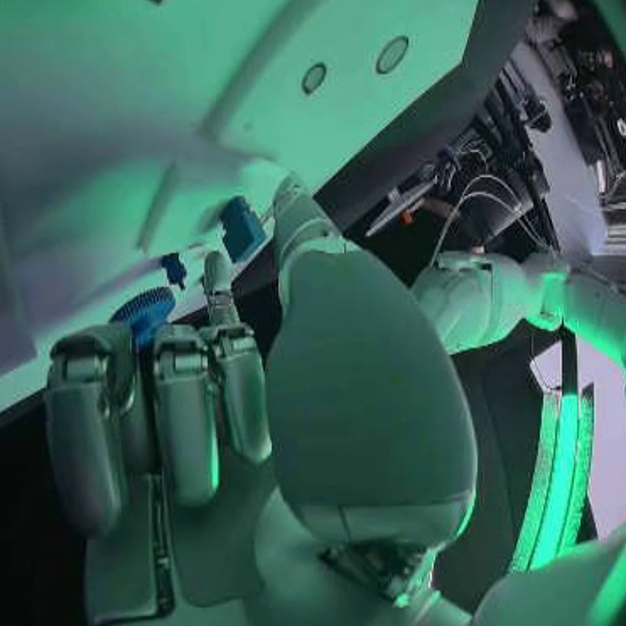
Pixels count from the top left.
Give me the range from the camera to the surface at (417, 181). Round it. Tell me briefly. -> From the lens, the surface at (417, 181) is about 51 in away.
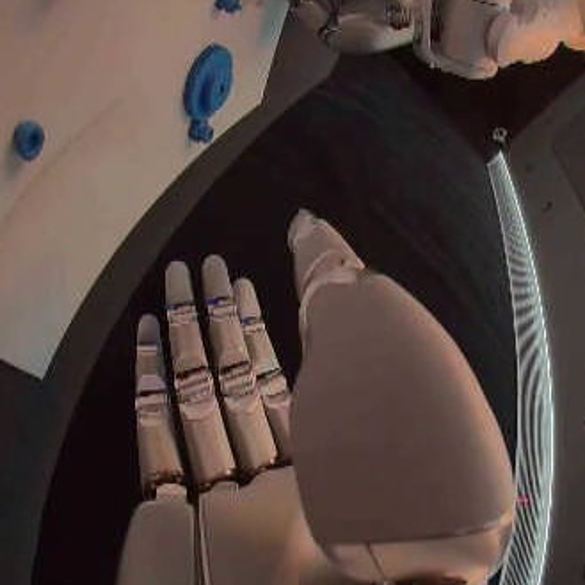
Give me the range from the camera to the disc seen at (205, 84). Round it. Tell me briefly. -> From the lens, the disc seen at (205, 84) is about 7 in away.
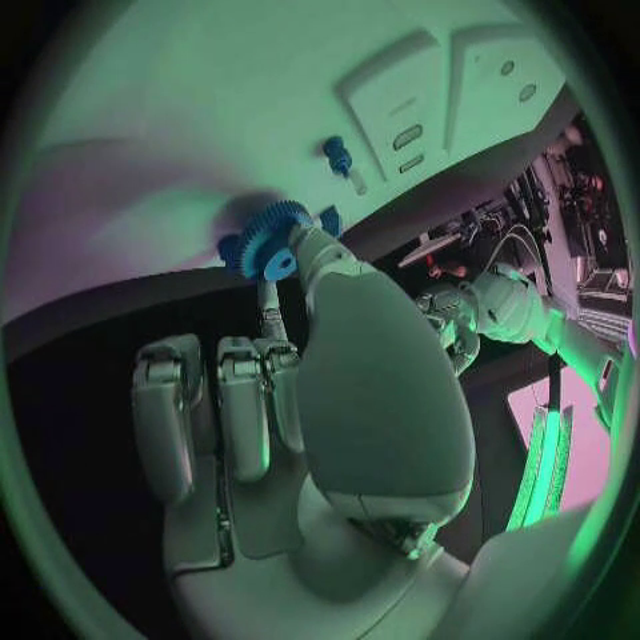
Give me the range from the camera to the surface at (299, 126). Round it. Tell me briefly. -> From the lens, the surface at (299, 126) is about 3 in away.
